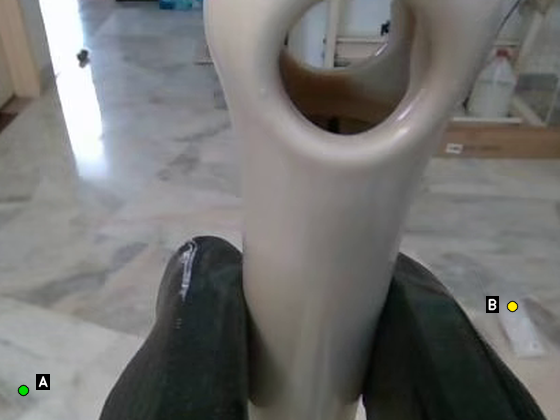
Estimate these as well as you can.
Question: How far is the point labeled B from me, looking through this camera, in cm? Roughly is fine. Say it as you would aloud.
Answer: one hundred twenty centimetres

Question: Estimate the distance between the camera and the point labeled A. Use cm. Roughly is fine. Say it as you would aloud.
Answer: ninety-seven centimetres

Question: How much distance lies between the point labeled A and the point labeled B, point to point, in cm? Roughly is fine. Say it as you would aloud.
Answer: one hundred centimetres

